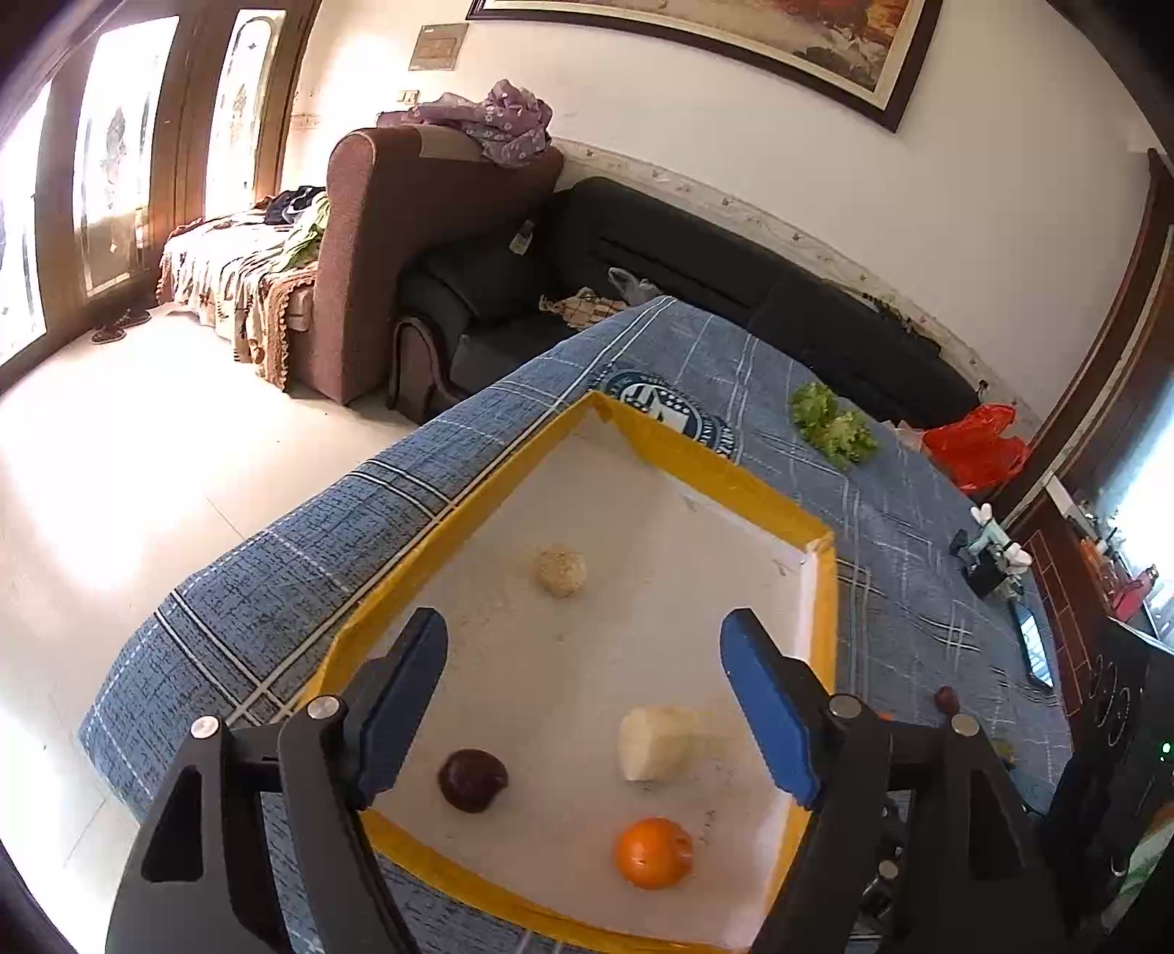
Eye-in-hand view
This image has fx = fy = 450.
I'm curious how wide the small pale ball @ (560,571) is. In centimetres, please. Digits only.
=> 3.0
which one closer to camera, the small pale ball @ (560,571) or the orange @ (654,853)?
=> orange
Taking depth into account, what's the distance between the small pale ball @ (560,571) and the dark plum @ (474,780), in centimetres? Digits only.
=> 12.3
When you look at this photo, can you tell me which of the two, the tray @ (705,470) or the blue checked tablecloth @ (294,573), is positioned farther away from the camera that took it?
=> tray
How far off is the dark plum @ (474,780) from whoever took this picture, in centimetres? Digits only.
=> 14.6
